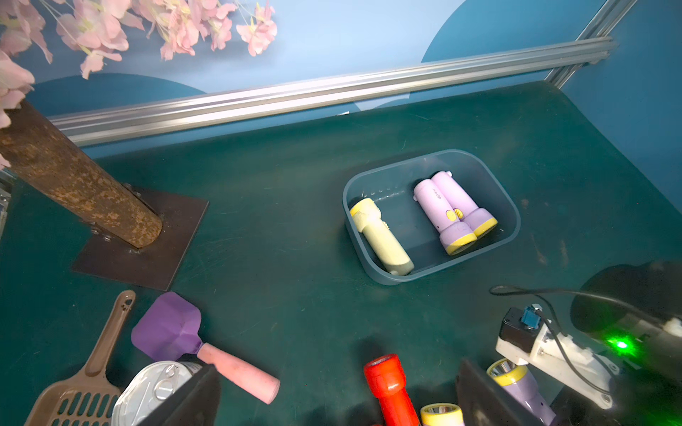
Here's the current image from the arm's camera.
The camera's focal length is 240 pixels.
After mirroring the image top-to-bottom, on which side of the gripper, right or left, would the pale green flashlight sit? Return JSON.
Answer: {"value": "right"}
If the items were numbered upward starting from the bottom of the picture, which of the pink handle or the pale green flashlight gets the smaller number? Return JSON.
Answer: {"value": "the pink handle"}
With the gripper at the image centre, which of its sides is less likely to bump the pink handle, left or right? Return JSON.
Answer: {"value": "right"}
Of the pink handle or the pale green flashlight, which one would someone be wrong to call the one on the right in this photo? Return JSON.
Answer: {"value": "the pink handle"}
